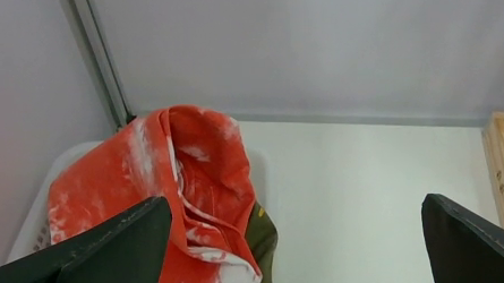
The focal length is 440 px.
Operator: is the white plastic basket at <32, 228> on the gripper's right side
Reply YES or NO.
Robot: NO
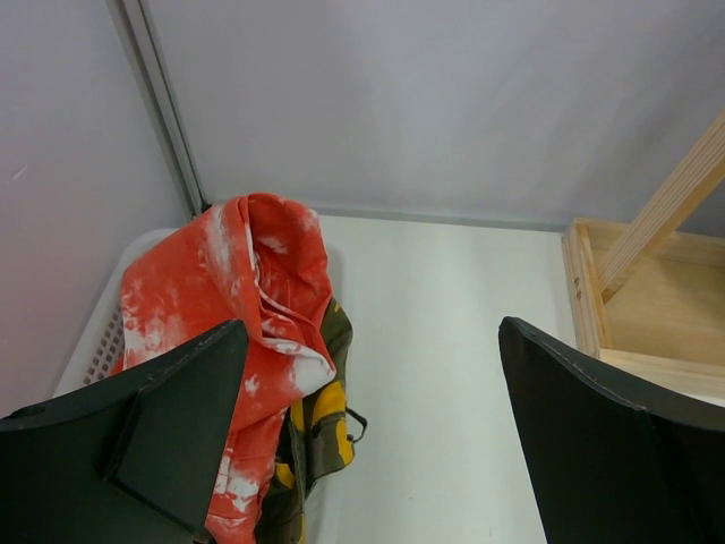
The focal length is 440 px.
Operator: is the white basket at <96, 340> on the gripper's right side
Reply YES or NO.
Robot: NO
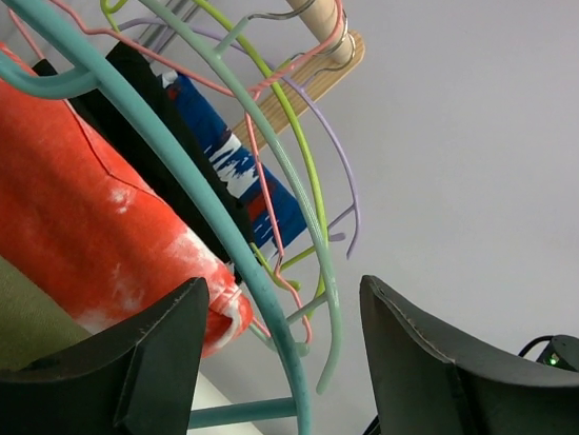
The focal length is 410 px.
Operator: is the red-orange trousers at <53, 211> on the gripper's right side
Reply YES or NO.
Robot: NO
